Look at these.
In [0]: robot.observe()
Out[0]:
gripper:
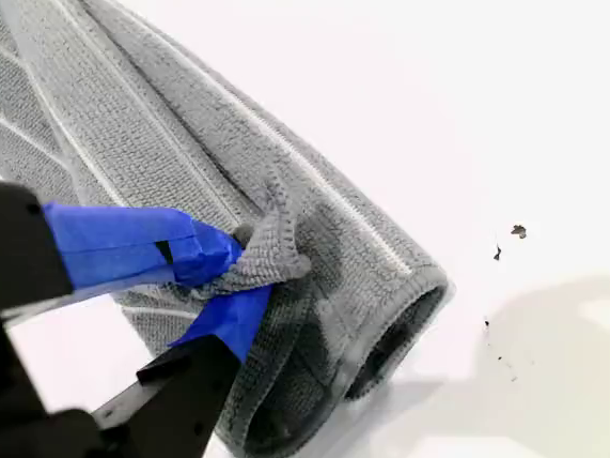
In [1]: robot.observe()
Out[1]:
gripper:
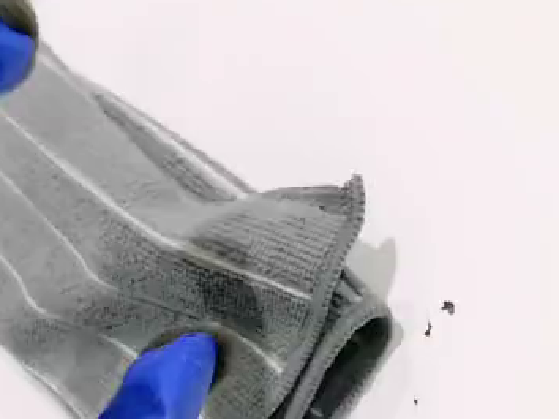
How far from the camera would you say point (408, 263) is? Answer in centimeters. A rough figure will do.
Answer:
21 cm.
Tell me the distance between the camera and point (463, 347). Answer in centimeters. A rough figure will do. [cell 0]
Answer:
15 cm.
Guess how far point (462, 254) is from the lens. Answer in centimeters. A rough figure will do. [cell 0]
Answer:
15 cm.
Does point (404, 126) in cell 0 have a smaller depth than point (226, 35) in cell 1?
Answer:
Yes.
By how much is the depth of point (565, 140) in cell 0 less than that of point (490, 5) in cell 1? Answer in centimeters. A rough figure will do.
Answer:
8 cm.
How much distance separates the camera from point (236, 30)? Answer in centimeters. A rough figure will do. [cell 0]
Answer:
19 cm.
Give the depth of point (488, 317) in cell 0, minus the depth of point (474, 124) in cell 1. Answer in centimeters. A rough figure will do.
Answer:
-6 cm.
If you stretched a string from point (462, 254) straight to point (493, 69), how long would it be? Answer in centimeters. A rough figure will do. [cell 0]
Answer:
6 cm.
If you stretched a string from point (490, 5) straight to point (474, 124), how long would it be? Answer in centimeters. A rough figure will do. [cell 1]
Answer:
3 cm.
